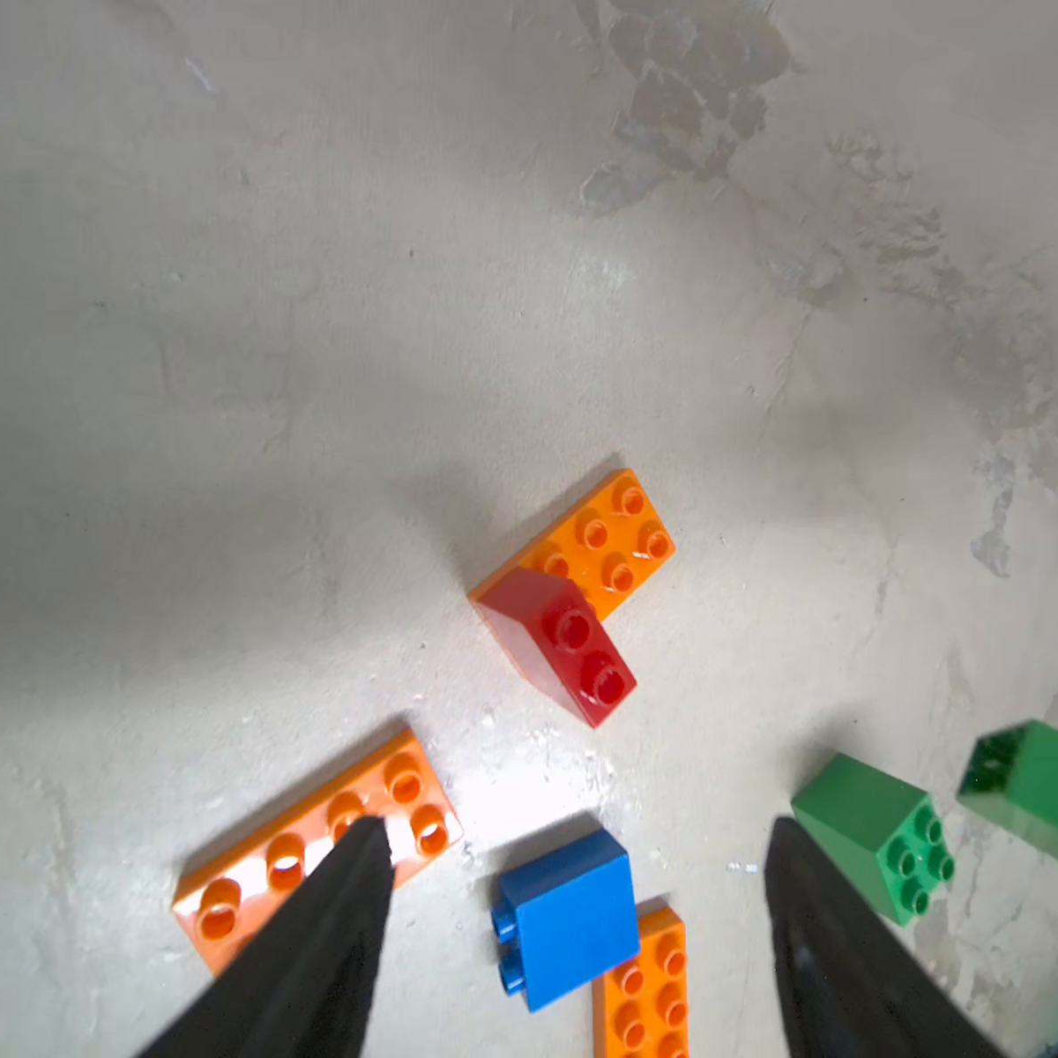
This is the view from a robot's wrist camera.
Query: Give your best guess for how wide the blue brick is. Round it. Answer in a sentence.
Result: The estimated width of the blue brick is 4 cm.
